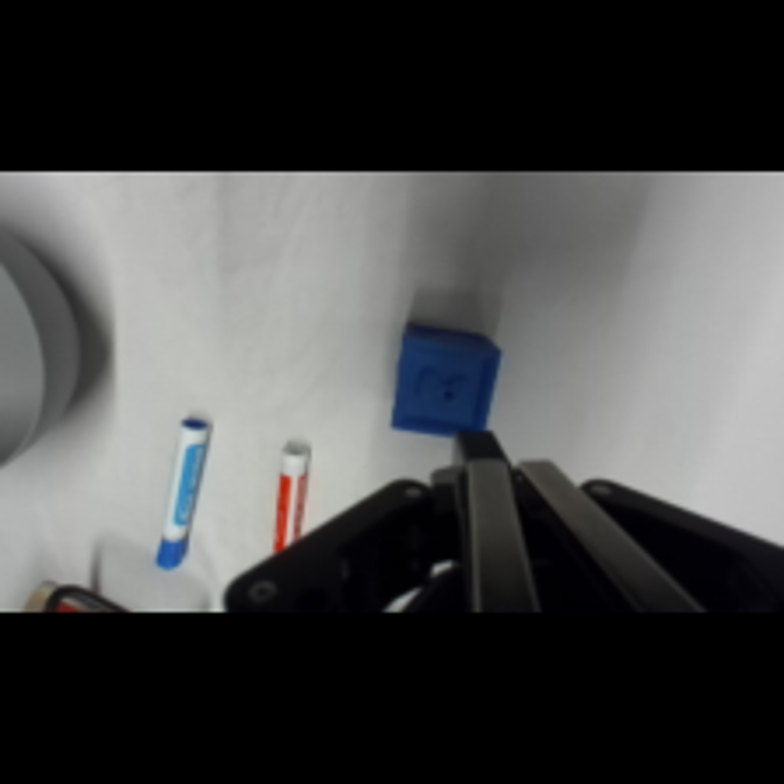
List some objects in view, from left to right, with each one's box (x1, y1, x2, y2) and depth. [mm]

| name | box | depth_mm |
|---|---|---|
| gray round container | [0, 231, 80, 466] | 219 |
| blue marker | [158, 420, 210, 570] | 288 |
| red marker | [273, 441, 312, 553] | 289 |
| blue cube | [392, 326, 500, 438] | 230 |

